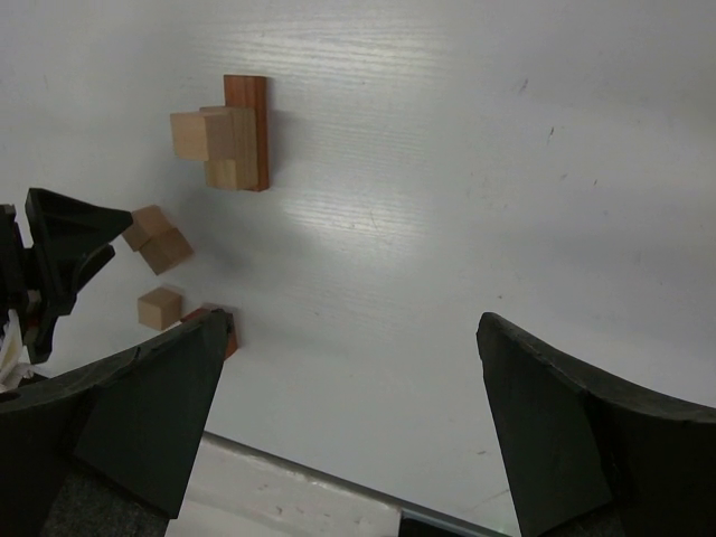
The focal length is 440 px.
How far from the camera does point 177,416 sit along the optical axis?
0.366 feet

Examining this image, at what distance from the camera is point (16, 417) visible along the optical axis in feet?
0.203

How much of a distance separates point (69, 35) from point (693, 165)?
0.505 m

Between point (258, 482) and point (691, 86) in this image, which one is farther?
point (258, 482)

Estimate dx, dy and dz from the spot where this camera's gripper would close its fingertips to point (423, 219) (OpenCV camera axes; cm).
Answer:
(4.9, -5.4, 19.0)

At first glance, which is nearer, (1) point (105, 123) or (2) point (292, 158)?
(2) point (292, 158)

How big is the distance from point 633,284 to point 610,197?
0.065 metres

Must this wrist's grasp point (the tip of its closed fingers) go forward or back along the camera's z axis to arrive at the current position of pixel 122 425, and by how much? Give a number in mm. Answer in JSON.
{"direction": "back", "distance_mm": 62}

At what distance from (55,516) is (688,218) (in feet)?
1.105

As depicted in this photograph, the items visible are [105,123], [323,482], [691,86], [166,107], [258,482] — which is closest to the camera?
[691,86]

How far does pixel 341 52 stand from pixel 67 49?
27.1cm

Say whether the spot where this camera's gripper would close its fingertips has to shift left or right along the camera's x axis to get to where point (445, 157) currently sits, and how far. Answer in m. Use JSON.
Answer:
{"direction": "right", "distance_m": 0.062}

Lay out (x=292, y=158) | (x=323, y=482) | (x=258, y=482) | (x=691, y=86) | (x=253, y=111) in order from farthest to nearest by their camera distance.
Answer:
(x=258, y=482) → (x=323, y=482) → (x=292, y=158) → (x=253, y=111) → (x=691, y=86)

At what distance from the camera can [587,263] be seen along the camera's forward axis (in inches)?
12.15

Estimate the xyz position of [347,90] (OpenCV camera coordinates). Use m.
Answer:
(-0.015, -0.130, 0.323)

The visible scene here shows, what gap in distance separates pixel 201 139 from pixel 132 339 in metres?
0.323

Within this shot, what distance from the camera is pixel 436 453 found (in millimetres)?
417

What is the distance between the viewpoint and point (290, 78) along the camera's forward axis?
0.335m

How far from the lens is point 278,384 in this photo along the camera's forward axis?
456mm

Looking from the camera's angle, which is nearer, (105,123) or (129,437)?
(129,437)

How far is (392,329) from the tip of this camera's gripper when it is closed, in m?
0.239

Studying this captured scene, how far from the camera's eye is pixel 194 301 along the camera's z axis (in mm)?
454

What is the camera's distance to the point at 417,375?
0.392 metres

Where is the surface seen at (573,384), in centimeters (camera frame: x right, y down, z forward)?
(4.0, 2.3, 8.4)

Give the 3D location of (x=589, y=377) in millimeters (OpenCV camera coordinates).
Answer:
(45, 22, 88)

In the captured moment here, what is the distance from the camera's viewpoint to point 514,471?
113mm

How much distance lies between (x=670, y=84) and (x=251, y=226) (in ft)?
1.064
